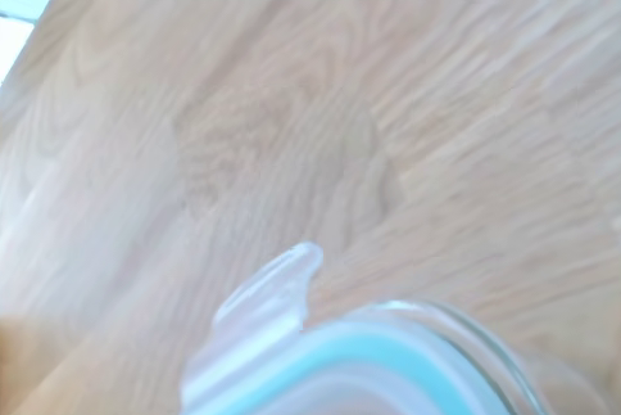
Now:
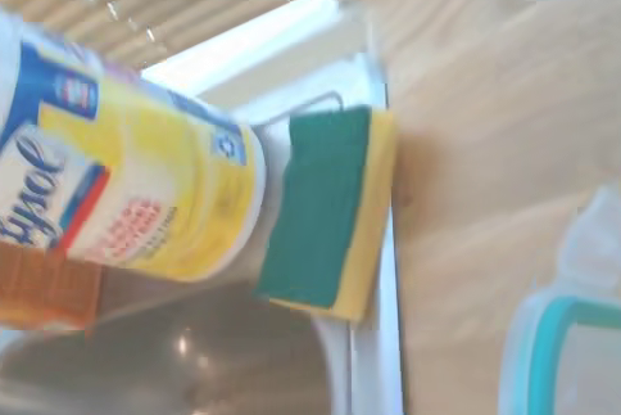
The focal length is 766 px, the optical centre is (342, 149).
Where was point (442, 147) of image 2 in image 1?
[2, 334]
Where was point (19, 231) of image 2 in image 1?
out of view
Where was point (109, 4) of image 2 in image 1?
out of view
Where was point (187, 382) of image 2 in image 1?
out of view
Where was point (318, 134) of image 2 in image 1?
out of view
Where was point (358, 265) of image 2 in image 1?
out of view
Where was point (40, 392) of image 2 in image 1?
out of view
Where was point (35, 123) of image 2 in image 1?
out of view
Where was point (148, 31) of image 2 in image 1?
out of view
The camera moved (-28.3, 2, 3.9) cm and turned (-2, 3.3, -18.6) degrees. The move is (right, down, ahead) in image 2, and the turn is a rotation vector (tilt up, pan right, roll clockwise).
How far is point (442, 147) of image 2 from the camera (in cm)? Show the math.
Match in image 1: (2, 334)
Lens distortion: small
With the camera's turn undone = (2, 334) rotated by (2, -3.3, 18.6) degrees = (-88, 184)
Parallax in x = -88 - 442 = -530 px
Pixels from centre = -88 - 342 = -430 px
Depth = (focal length · move right - pixels from centre · move ahead) / parallax = (766 · (-28.3) - (-430) · 3.9) / (-530) = (-21677.8 - (-1677)) / (-530) = -20000.8 / (-530) = 37.7 cm
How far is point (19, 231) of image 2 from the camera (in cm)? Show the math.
Match in image 1: out of view, so can't triangulate
Depth by eye ≈ 34.4 cm
